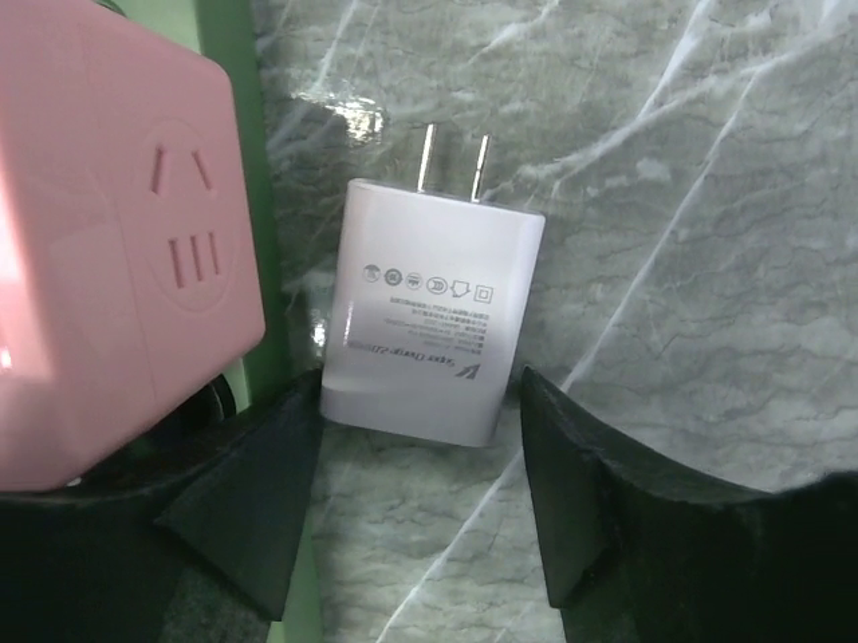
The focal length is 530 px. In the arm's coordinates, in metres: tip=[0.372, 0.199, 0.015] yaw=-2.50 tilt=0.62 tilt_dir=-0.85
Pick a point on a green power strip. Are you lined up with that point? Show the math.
Green power strip: pixel (216, 27)
Where the gripper would land, going straight down: (420, 383)
Gap right in the picture ≈ -0.040 m
Gap up in the picture ≈ 0.087 m
Picture right, in the arm's axes = (cos(yaw), sin(yaw)) = (cos(-2.50), sin(-2.50)) = (-0.801, -0.598)
Picture up, in the arm's axes = (-sin(yaw), cos(yaw)) = (0.598, -0.801)
Move = gap right × picture right + gap up × picture up = -0.040 × (-0.801, -0.598) + 0.087 × (0.598, -0.801) = (0.084, -0.046) m
New position = tip + move = (0.372, 0.199) + (0.084, -0.046) = (0.456, 0.153) m
Length of the move = √(0.084² + (-0.046)²) = 0.096 m
Lined up (within 0.02 m)? 0.096 ≥ 0.02, so no
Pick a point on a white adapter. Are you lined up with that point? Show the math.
White adapter: pixel (433, 268)
Where the gripper would land, going straight down: (420, 383)
Gap right in the picture ≈ 0.006 m
Gap up in the picture ≈ 0.036 m
Picture right, in the arm's axes = (cos(yaw), sin(yaw)) = (cos(-2.50), sin(-2.50)) = (-0.801, -0.598)
Picture up, in the arm's axes = (-sin(yaw), cos(yaw)) = (0.598, -0.801)
Move = gap right × picture right + gap up × picture up = 0.006 × (-0.801, -0.598) + 0.036 × (0.598, -0.801) = (0.017, -0.032) m
New position = tip + move = (0.372, 0.199) + (0.017, -0.032) = (0.389, 0.167) m
Length of the move = √(0.017² + (-0.032)²) = 0.036 m
Lined up (within 0.02 m)? 0.036 ≥ 0.02, so no
